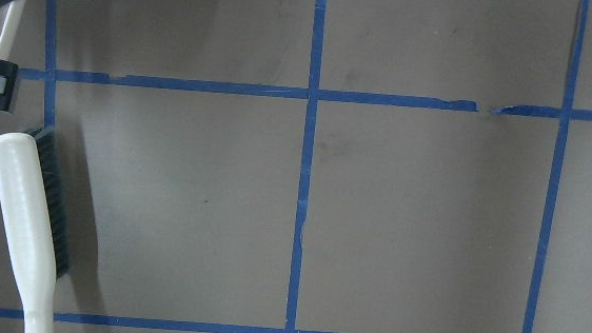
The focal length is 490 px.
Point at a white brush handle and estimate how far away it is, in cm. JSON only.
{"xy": [15, 149], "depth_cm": 40.6}
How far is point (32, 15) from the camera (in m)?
0.442
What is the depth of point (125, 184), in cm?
46.7
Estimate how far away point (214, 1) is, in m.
0.440
